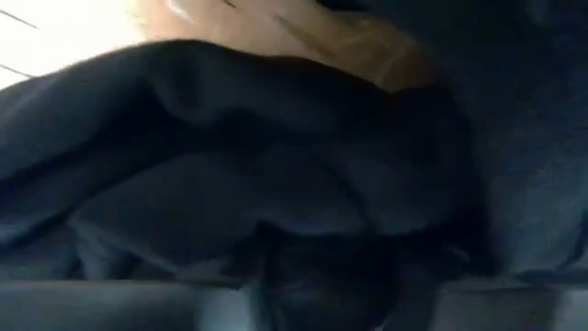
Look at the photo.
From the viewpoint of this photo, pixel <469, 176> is 3.1 in away.
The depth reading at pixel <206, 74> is 3.2 in.
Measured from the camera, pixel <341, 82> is 3.4 in away.
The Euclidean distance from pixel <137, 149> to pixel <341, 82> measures 2.5 in.
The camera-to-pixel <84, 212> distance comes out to 3.4 in.
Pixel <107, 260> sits 3.7 in from the camera.
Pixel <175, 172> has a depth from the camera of 3.3 in.
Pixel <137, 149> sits 3.4 in from the camera.
